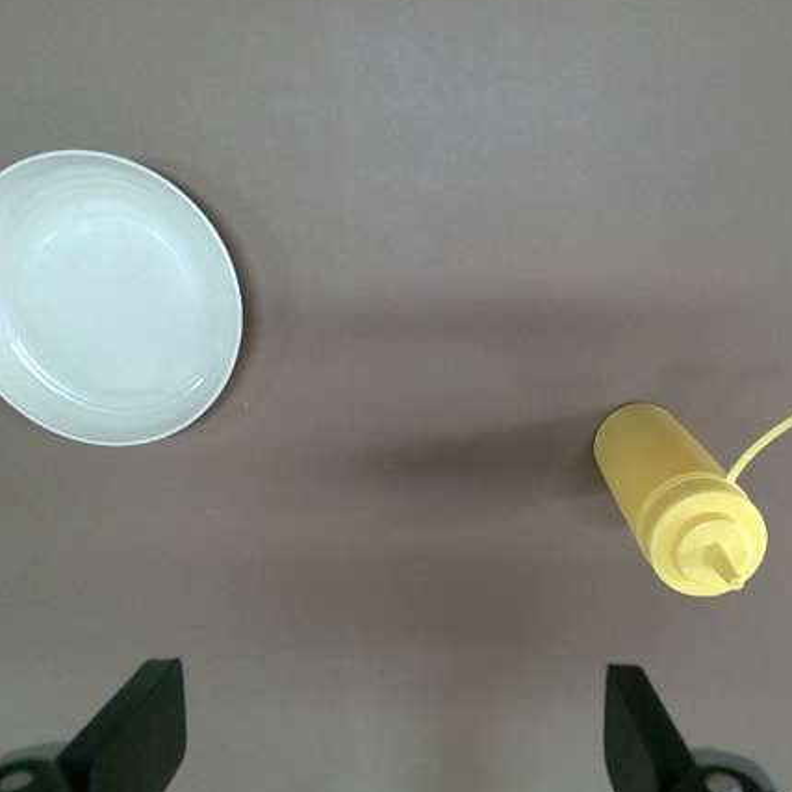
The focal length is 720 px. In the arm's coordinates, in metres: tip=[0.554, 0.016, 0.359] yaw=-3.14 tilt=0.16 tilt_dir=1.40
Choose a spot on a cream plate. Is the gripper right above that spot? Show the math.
Cream plate: at (95, 292)
Going straight down, the gripper lands at: (441, 368)
Error right in the picture ≈ -0.241 m
Error up in the picture ≈ 0.056 m
Picture right, in the arm's axes = (cos(yaw), sin(yaw)) = (cos(-3.14), sin(-3.14)) = (-1.000, -0.002)
Picture up, in the arm's axes = (-sin(yaw), cos(yaw)) = (0.002, -1.000)
Move = error right * picture right + error up * picture up = -0.241 * (-1.000, -0.002) + 0.056 * (0.002, -1.000) = (0.241, -0.056) m
Goal = tip + move = (0.554, 0.016) + (0.241, -0.056) = (0.795, -0.040) m
Distance to move = sqrt(0.241^2 + (-0.056)^2) = 0.247 m
Lined up (within 0.02 m)? 0.247 >= 0.02, so no
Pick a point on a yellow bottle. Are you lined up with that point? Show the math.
Yellow bottle: at (696, 527)
Going straight down, the gripper lands at: (441, 368)
Error right in the picture ≈ 0.132 m
Error up in the picture ≈ -0.048 m
Picture right, in the arm's axes = (cos(yaw), sin(yaw)) = (cos(-3.14), sin(-3.14)) = (-1.000, -0.002)
Picture up, in the arm's axes = (-sin(yaw), cos(yaw)) = (0.002, -1.000)
Move = error right * picture right + error up * picture up = 0.132 * (-1.000, -0.002) + (-0.048) * (0.002, -1.000) = (-0.132, 0.048) m
Goal = tip + move = (0.554, 0.016) + (-0.132, 0.048) = (0.422, 0.064) m
Distance to move = sqrt((-0.132)^2 + 0.048^2) = 0.140 m
Lined up (within 0.02 m)? 0.140 >= 0.02, so no
